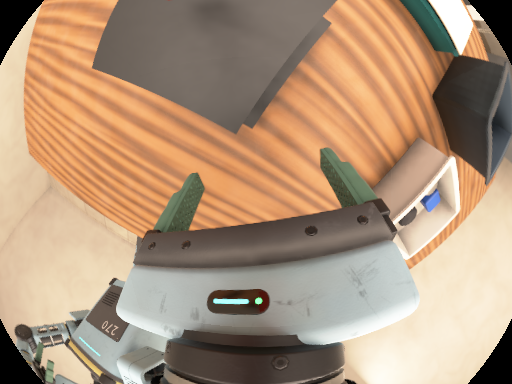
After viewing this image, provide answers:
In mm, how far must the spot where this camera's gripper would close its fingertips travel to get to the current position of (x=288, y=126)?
104

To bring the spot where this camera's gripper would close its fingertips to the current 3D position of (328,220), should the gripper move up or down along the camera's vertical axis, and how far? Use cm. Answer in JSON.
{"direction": "down", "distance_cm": 3.1}

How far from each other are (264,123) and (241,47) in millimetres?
145

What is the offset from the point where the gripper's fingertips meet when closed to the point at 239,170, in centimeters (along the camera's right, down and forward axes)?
(-2.7, -1.3, 11.0)

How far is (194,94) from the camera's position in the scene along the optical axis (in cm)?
9.1

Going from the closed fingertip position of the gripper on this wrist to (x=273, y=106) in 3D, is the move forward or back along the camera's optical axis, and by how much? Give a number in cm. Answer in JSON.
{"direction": "forward", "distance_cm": 5.1}

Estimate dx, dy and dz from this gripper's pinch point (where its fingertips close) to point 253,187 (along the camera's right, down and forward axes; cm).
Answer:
(-0.6, 1.3, 12.9)

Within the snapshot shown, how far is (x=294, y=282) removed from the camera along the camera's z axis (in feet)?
0.145

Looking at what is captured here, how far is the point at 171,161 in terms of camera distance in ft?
0.827

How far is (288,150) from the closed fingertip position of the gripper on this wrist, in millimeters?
107

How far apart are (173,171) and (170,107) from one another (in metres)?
0.106

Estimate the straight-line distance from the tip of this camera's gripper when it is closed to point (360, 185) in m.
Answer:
0.088

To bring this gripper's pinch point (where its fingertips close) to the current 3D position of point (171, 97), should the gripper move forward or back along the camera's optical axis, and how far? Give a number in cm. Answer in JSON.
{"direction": "back", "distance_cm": 6.0}

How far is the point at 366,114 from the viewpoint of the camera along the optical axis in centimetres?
19.8

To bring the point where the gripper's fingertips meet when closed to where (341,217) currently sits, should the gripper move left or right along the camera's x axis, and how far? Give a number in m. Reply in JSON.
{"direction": "right", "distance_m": 0.030}

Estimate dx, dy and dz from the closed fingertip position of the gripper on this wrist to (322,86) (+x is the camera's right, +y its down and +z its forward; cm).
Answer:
(8.4, -11.6, 3.1)

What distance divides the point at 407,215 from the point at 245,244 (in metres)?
0.398

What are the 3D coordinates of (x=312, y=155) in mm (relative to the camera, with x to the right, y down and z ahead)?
(84, -54, 243)

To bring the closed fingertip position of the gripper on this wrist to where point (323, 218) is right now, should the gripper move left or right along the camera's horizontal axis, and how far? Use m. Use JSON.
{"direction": "right", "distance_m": 0.023}

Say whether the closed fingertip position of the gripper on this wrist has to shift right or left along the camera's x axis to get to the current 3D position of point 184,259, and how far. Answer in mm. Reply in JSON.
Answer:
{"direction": "left", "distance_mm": 30}
